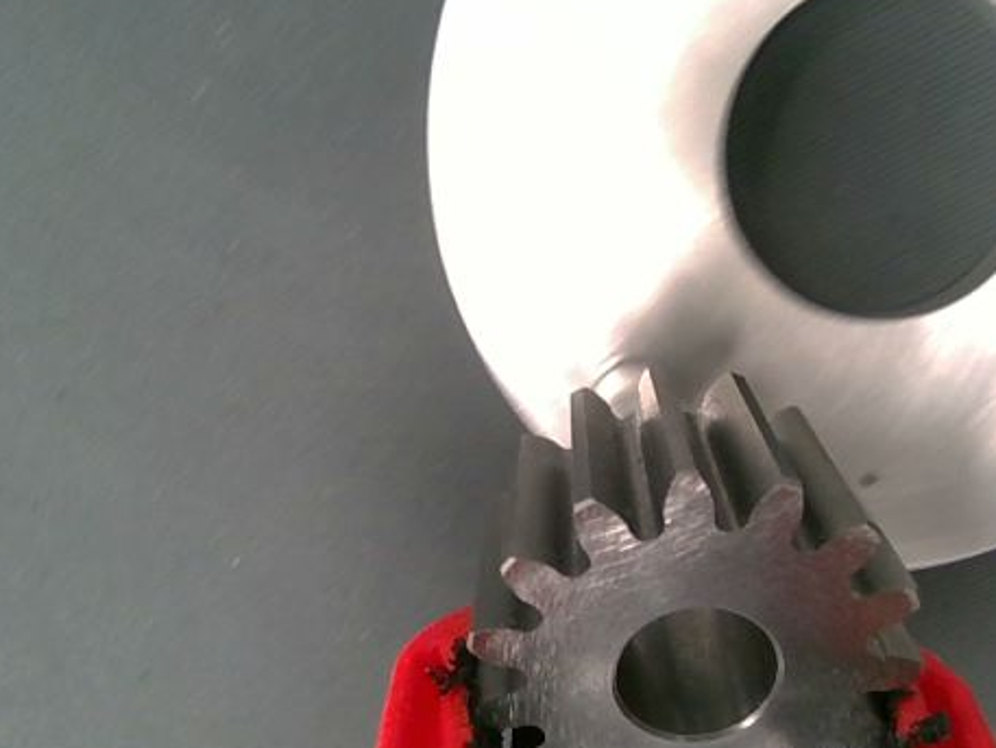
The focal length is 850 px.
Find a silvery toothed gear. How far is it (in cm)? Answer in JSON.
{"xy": [729, 640], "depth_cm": 8.4}
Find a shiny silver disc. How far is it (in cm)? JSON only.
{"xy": [602, 29], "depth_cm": 11.7}
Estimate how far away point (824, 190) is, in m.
0.130
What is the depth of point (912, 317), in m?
0.131
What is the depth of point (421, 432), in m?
0.142
